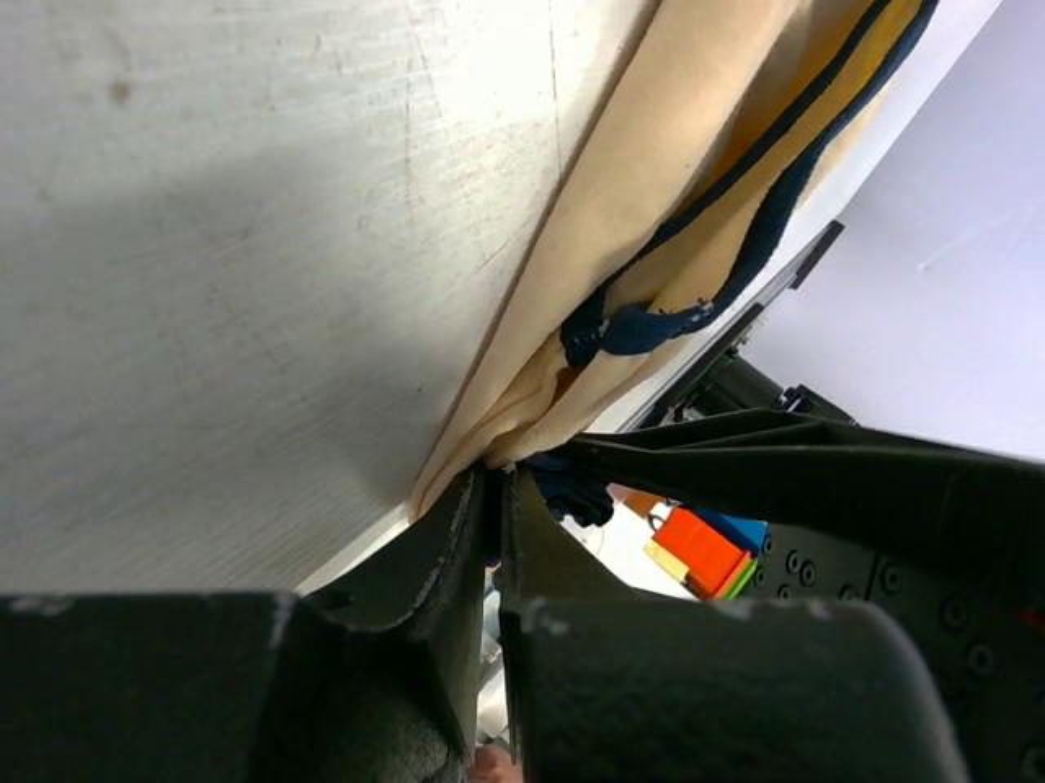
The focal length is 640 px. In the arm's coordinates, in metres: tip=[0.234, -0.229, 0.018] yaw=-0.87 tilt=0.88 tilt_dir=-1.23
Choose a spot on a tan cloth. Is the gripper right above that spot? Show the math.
Tan cloth: pixel (715, 69)
Going straight down, the gripper lands at: (470, 448)
Error right in the picture ≈ 0.049 m
Error up in the picture ≈ 0.079 m
Picture right, in the arm's axes = (cos(yaw), sin(yaw)) = (cos(-0.87), sin(-0.87)) = (0.645, -0.764)
Picture up, in the arm's axes = (-sin(yaw), cos(yaw)) = (0.764, 0.645)
Move = error right * picture right + error up * picture up = 0.049 * (0.645, -0.764) + 0.079 * (0.764, 0.645) = (0.092, 0.014) m
New position = tip + move = (0.234, -0.229) + (0.092, 0.014) = (0.326, -0.215) m
Length of the move = sqrt(0.092^2 + 0.014^2) = 0.093 m
Lined up (within 0.02 m)? 0.093 >= 0.02, so no
